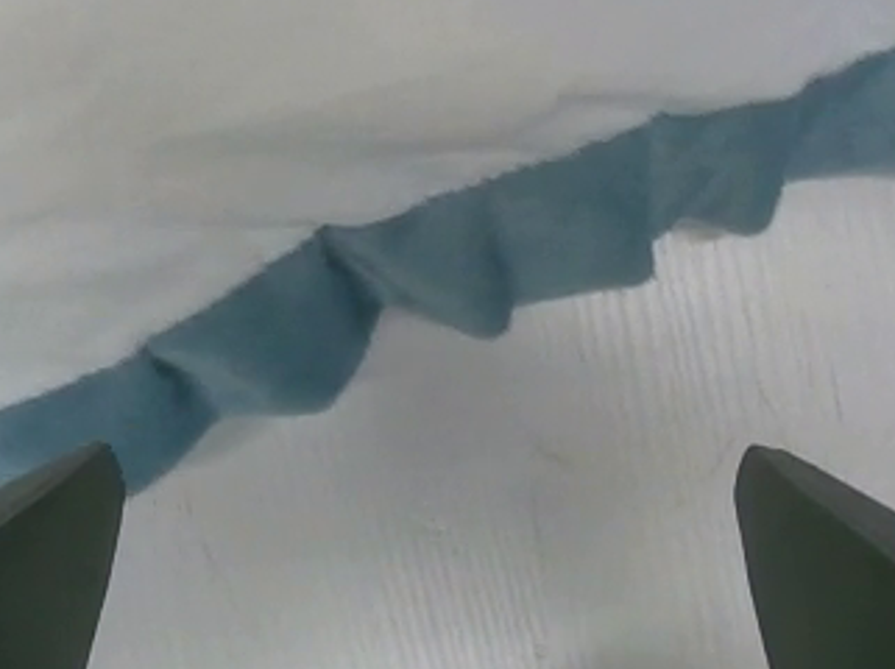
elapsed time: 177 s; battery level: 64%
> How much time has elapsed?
177 s
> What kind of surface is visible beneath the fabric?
A whitish surface with fine grain-like lines
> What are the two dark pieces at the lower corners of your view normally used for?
They look like gripper fingers, which are used for grasping and holding objects.
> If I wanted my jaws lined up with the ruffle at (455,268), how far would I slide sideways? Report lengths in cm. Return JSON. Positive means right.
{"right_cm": 0.9}
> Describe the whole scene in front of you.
A pale piece of fabric with a pleated blue trim runs diagonally across the view, lying over a whitish surface with fine lines. Two dark gripper fingers reach in from the lower left and lower right corners, with nothing held between them.
